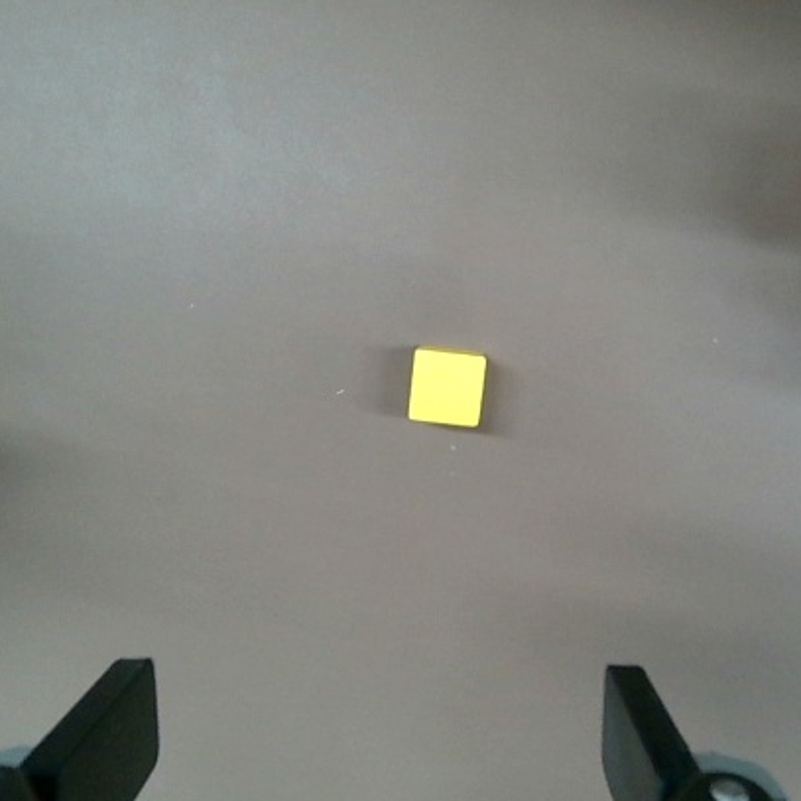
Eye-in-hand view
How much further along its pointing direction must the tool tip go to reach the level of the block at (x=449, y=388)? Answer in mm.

378

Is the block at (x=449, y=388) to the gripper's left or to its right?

right

